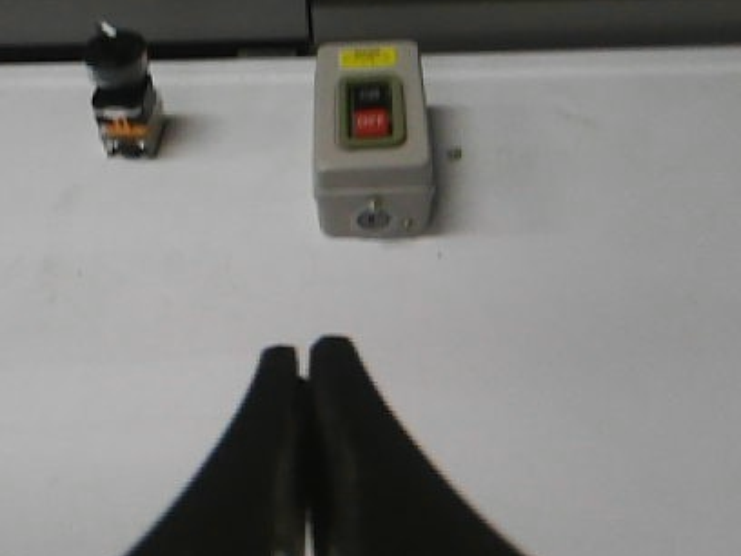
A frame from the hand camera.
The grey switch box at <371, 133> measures 0.06 meters across.
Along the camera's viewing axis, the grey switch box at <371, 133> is 0.43 meters out.
